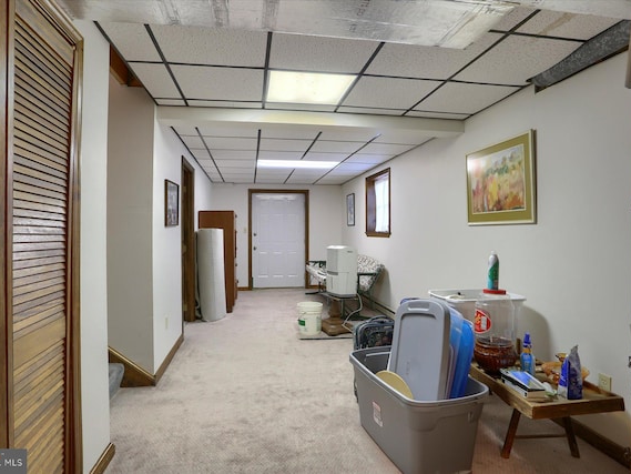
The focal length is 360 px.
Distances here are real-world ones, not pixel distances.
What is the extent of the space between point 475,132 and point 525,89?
605 mm

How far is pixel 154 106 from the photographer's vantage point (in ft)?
9.20

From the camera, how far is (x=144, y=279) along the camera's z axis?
2.73 meters

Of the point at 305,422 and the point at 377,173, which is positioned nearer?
the point at 305,422

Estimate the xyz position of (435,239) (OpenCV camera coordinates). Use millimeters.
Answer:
(1278, 24, 3858)

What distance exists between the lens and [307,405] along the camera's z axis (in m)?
2.52

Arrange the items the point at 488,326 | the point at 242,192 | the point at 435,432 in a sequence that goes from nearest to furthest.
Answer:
1. the point at 435,432
2. the point at 488,326
3. the point at 242,192

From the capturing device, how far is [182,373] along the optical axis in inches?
121

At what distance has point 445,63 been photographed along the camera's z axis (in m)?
2.17

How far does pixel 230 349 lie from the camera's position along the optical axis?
3739mm

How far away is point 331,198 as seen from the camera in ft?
25.4

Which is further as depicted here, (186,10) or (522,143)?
(522,143)

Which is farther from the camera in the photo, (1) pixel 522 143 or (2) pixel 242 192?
(2) pixel 242 192

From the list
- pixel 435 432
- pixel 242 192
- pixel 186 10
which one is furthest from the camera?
pixel 242 192

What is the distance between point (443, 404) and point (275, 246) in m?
6.18

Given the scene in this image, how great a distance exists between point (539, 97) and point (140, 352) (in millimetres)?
3449

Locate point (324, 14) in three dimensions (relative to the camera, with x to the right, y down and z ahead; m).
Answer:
(0.03, -0.83, 1.33)

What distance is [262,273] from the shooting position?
24.9 feet

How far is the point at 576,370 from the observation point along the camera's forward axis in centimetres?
182

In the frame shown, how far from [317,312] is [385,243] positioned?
165 centimetres

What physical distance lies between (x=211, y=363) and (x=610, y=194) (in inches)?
127

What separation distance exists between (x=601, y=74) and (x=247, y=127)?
2.43 meters

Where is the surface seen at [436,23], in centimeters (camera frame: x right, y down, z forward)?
(47, -84, 142)
